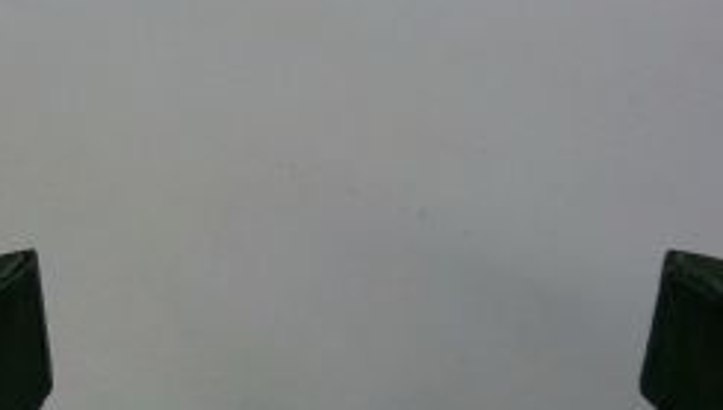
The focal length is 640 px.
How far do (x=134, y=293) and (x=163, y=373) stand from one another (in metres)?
0.029

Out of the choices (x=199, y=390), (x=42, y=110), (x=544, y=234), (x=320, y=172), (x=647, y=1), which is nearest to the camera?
(x=199, y=390)

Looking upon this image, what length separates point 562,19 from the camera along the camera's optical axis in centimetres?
28.3

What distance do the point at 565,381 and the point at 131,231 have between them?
5.11 inches

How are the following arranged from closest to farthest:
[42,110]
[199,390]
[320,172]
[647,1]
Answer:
[199,390] → [320,172] → [42,110] → [647,1]

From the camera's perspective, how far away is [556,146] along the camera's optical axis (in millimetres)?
223

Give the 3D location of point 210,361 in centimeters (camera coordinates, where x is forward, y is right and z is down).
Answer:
(16.0, -3.9, 4.0)

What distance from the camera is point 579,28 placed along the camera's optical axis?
0.278 metres

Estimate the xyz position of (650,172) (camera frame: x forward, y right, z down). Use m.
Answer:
(0.213, 0.089, -0.010)

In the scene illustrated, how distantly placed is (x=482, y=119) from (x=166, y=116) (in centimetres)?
11.5

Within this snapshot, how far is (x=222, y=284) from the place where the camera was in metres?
0.179

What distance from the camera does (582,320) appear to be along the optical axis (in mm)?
171

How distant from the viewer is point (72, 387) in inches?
6.05

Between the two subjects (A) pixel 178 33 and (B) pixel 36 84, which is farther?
(A) pixel 178 33

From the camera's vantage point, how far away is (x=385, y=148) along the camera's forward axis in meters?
0.221

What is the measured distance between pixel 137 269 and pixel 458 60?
0.151 m

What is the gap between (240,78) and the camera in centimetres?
25.4

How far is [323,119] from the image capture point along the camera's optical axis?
9.20 inches

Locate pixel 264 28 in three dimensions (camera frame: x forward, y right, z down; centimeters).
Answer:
(28.2, -4.3, -7.8)

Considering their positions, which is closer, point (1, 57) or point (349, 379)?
point (349, 379)

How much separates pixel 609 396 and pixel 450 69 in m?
0.142

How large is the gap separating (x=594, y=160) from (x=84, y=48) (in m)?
0.212

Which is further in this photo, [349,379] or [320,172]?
[320,172]
